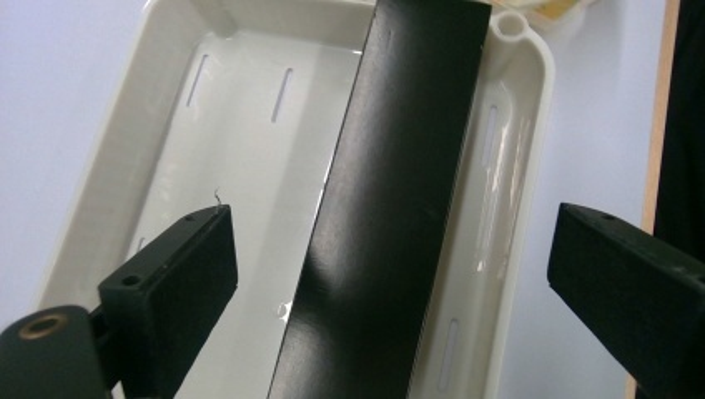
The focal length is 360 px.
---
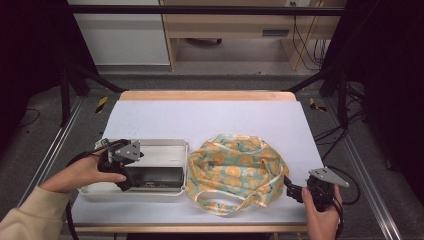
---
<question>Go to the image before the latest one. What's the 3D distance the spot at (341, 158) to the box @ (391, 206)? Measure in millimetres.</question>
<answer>28 mm</answer>
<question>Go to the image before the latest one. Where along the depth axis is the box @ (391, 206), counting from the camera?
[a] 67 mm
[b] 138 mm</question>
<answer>b</answer>
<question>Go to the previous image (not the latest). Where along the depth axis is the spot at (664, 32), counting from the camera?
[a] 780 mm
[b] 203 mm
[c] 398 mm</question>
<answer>b</answer>
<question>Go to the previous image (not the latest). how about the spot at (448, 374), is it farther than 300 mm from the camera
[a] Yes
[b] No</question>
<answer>b</answer>
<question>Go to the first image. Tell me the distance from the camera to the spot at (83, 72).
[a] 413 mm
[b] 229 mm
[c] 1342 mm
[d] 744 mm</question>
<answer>b</answer>
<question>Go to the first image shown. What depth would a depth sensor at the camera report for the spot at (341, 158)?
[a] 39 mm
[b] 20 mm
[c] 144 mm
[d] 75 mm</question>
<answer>c</answer>
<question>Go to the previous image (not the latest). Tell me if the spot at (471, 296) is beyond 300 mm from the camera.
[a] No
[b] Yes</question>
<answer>a</answer>
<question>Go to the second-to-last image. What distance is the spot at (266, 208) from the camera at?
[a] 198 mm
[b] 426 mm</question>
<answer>a</answer>
